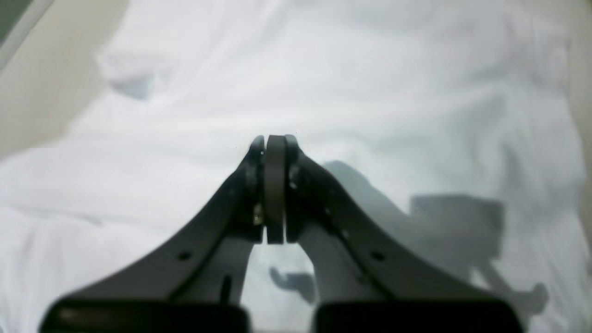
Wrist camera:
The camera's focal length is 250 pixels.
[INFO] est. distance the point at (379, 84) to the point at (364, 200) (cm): 8.9
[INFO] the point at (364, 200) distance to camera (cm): 19.0
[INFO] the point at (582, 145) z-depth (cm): 14.8
